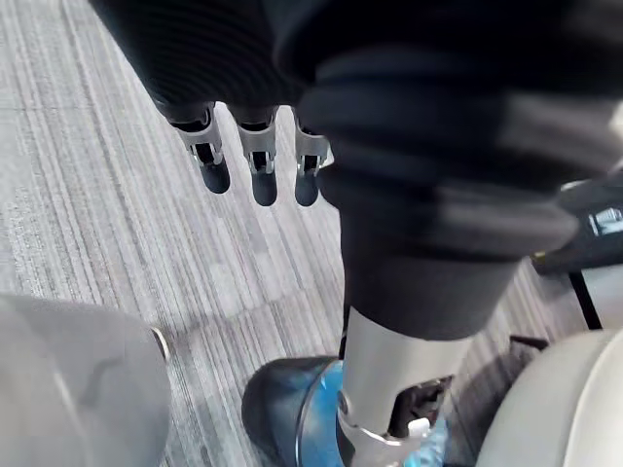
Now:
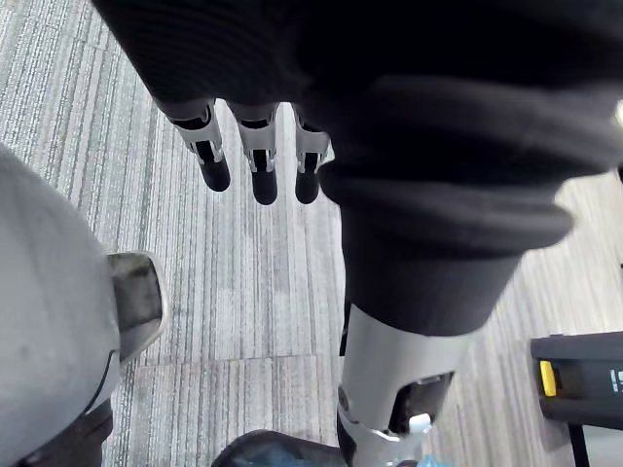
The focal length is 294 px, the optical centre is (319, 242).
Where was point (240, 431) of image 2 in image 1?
[262, 358]
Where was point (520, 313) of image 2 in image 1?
hidden
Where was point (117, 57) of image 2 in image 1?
[56, 110]
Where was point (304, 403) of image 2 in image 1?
[304, 327]
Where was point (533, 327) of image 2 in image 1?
hidden
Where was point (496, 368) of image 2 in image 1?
hidden
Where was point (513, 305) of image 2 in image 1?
hidden
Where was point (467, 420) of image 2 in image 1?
hidden
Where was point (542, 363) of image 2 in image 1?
hidden
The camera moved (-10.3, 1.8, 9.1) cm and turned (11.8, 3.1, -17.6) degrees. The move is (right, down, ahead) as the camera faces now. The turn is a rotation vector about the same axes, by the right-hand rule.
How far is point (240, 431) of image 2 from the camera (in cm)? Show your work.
Match in image 1: (262, 358)
Lens distortion: small
With the camera's turn undone = (262, 358) rotated by (-11.8, -3.1, 17.6) degrees = (192, 408)
Shift in x = 192 - 240 = -48 px
Pixels from centre = 192 - 319 = -127 px
Depth = (focal length * move right - pixels from centre * move ahead) / shift = (294 * (-10.3) - (-127) * 9.1) / (-48) = (-3028.2 - (-1155.7)) / (-48) = -1872.5 / (-48) = 39.0 cm
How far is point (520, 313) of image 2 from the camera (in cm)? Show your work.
Match in image 1: hidden, so can't triangulate
Estimated depth ≈ 99.9 cm
